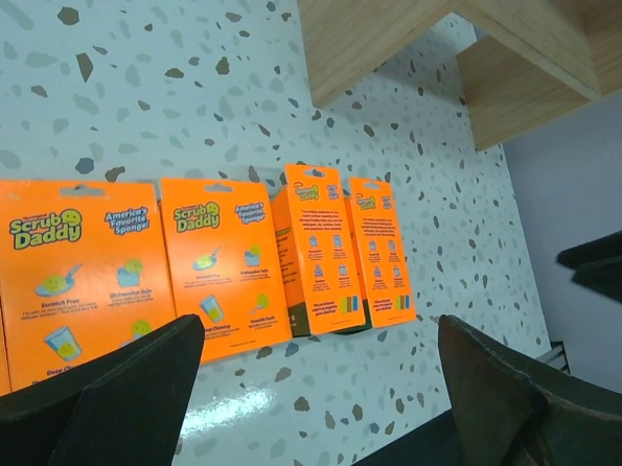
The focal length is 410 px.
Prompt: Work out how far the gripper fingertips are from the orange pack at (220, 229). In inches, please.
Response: Roughly 9.0 inches.

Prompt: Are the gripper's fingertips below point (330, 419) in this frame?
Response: No.

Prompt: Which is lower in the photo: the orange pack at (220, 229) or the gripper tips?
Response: The gripper tips.

